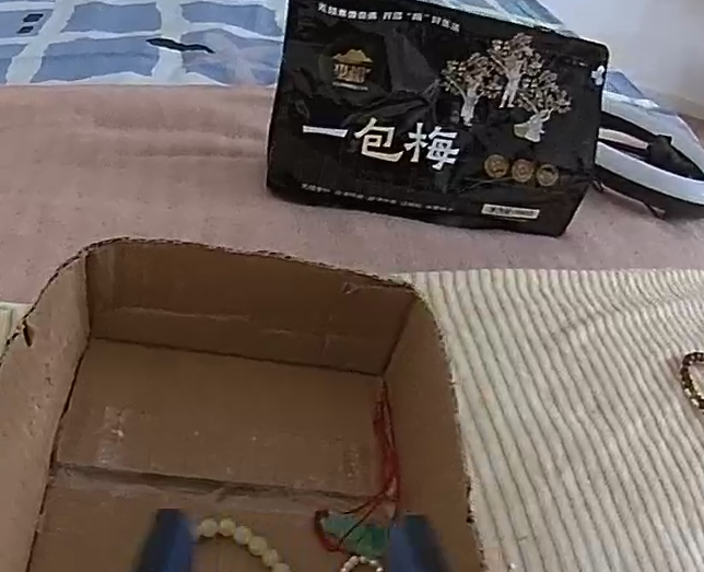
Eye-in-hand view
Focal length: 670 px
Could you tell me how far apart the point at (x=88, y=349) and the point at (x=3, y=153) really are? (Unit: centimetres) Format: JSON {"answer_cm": 22.9}
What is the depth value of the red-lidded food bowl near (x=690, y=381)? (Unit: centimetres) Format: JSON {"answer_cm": null}
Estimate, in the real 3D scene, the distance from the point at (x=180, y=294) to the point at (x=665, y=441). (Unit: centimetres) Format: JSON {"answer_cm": 28.3}
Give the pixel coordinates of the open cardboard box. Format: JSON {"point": [438, 416]}
